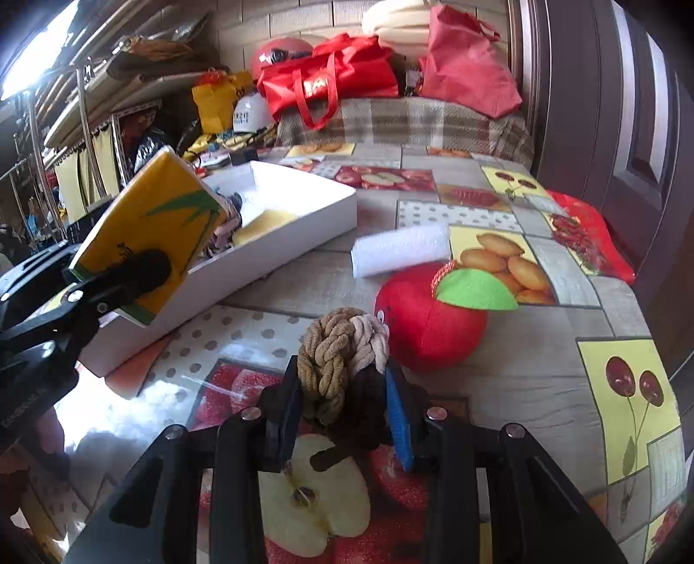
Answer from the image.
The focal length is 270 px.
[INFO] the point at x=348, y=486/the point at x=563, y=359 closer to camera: point at x=348, y=486
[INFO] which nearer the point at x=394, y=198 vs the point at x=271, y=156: point at x=394, y=198
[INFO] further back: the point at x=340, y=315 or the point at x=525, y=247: point at x=525, y=247
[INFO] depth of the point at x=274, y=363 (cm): 16.3
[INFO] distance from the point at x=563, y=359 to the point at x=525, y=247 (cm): 14.3
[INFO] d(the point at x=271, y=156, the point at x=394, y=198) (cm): 38.3
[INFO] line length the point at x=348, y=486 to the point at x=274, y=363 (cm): 8.9
